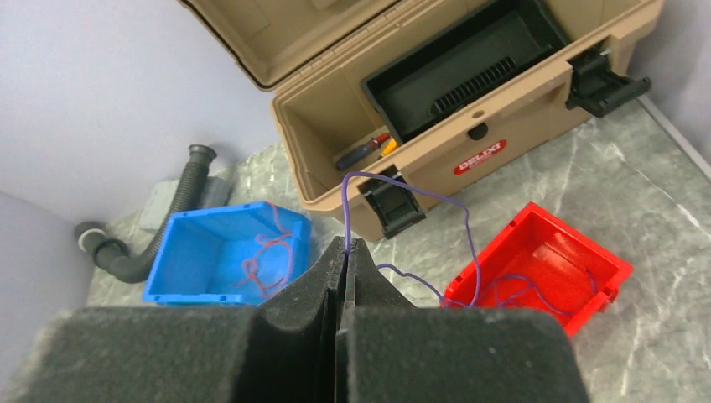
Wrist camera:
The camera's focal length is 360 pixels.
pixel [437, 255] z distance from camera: 20.4 in.
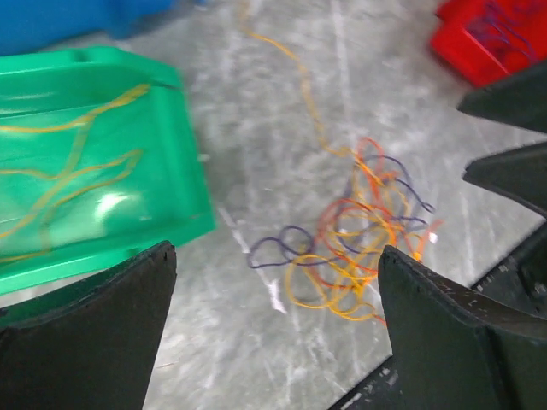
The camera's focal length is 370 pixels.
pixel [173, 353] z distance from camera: 11.7 in.
